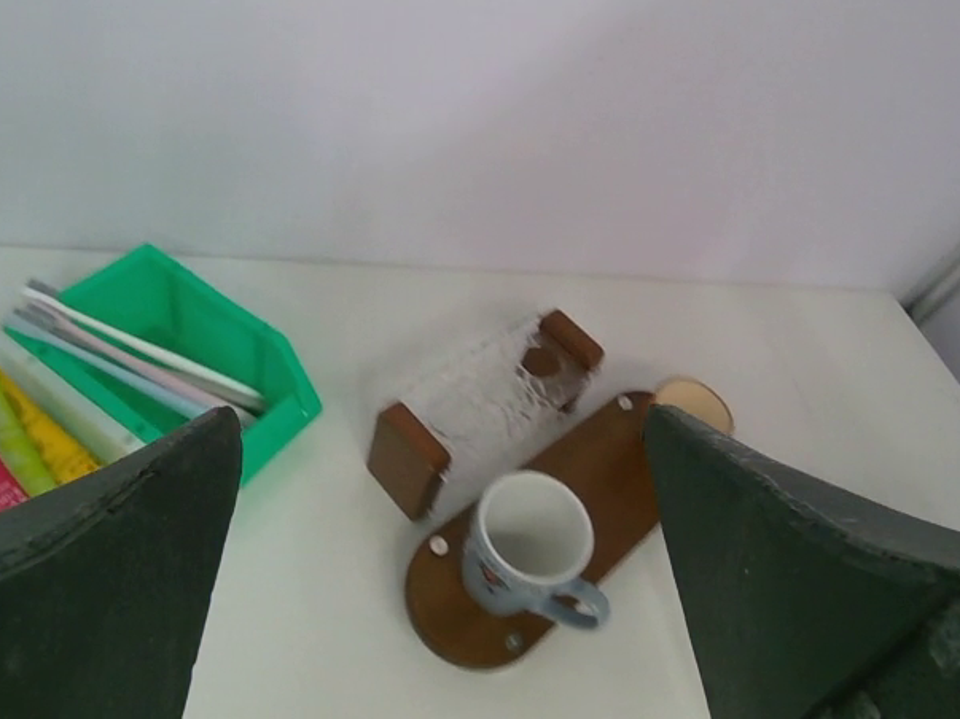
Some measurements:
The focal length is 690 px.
**lateral delta fingertips to the brown tray at pixel [608, 457]
Report lengths in cm. Format: JSON Count right as positive.**
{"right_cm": 13}

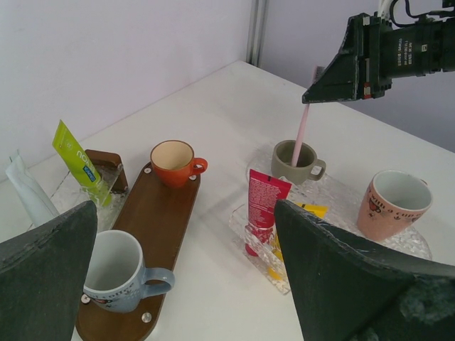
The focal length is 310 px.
**lateral delta fingertips to the red-yellow tube
Report lengths in cm. Format: JSON Positive means right.**
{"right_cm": 9}

